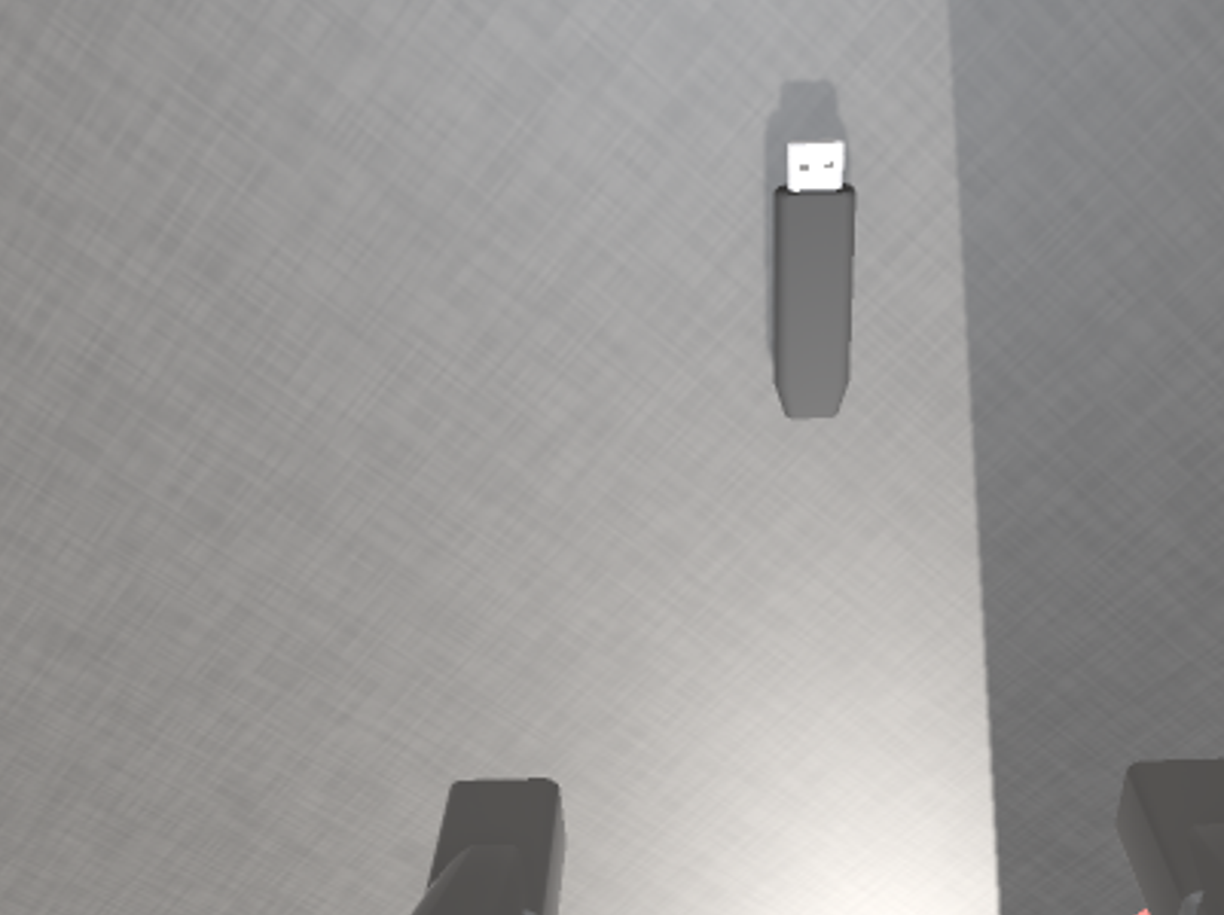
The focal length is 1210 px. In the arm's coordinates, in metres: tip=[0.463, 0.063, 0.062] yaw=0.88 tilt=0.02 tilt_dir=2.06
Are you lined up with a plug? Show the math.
Plug: at (813, 282)
Going straight down, the gripper lands at: (765, 318)
Offset right in the image ≈ 0.007 m
Offset up in the image ≈ 0.009 m
Image right, in the arm's axes = (cos(yaw), sin(yaw)) = (cos(0.88), sin(0.88)) = (0.637, 0.771)
Image up, in the arm's axes = (-sin(yaw), cos(yaw)) = (-0.771, 0.637)
Move = offset right × image right + offset up × image up = 0.007 × (0.637, 0.771) + 0.009 × (-0.771, 0.637) = (-0.002, 0.011) m
New position = tip + move = (0.463, 0.063) + (-0.002, 0.011) = (0.461, 0.074) m
Distance to move = √((-0.002)² + 0.011²) = 0.011 m
Lined up (within 0.02 m)? 0.011 < 0.02, so yes
